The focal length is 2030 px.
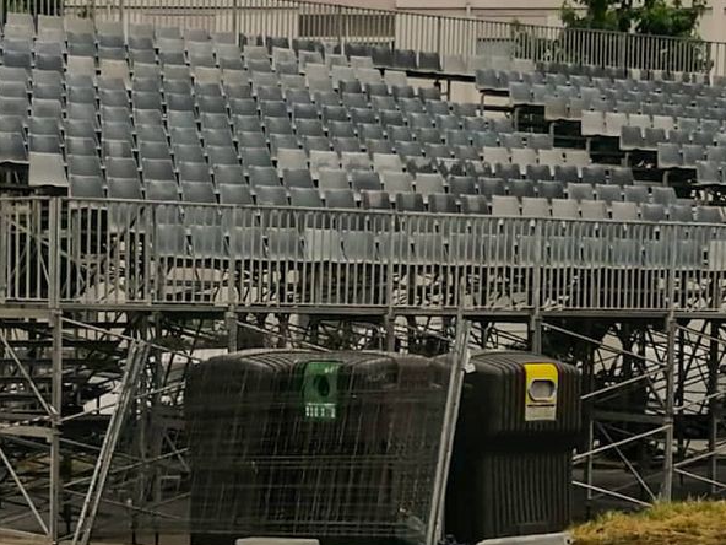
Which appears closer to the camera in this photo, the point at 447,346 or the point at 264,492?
the point at 264,492

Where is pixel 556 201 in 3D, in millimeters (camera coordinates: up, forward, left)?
(908, 26230, -2484)

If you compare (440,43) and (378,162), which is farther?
(440,43)

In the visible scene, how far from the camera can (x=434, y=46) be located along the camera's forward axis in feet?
131

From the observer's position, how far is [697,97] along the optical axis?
34464 mm

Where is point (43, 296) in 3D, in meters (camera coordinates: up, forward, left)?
(-0.23, 19.81, 3.13)

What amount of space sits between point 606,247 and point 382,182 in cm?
364

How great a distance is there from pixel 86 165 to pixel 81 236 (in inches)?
137

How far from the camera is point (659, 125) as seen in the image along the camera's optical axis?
31563 mm

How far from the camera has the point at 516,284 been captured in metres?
22.3

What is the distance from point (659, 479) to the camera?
27.6m

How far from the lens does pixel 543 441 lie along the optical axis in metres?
17.8

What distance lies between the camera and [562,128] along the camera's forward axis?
31.7 metres

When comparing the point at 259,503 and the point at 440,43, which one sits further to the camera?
the point at 440,43

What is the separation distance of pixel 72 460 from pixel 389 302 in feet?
14.8

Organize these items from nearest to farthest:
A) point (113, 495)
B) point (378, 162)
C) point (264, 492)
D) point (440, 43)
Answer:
1. point (264, 492)
2. point (113, 495)
3. point (378, 162)
4. point (440, 43)

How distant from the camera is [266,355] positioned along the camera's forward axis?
58.1ft

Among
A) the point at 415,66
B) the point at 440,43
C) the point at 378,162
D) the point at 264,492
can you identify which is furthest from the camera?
the point at 440,43

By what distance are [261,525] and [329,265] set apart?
12.7ft

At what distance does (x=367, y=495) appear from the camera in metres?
17.2

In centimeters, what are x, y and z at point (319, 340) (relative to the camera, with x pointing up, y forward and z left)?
(-76, 2277, 49)

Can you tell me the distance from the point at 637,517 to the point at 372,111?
1089cm

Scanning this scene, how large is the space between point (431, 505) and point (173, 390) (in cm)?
413
